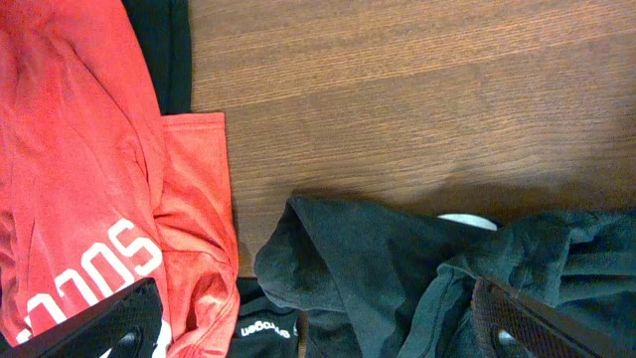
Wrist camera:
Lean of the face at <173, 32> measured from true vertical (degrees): 66
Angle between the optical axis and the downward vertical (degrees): 5
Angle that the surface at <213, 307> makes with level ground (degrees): 8
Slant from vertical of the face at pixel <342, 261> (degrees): 53
